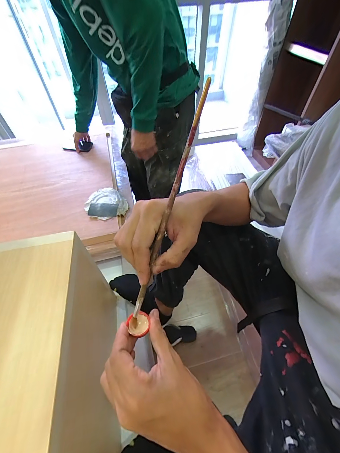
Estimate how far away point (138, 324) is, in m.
0.256
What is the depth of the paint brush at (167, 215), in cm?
22.8
